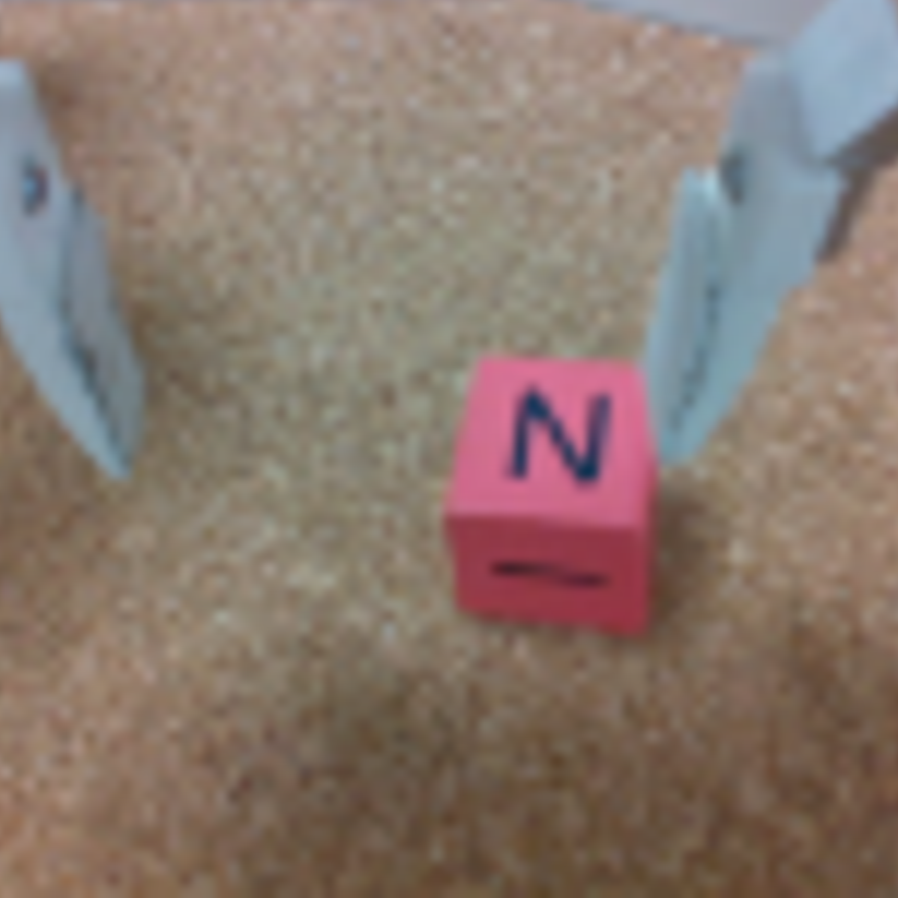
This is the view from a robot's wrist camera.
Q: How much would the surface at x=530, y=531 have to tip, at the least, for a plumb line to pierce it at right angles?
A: 88 deg
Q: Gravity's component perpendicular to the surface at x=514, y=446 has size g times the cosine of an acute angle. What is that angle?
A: 1 deg
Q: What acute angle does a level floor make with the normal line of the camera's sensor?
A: 54 deg
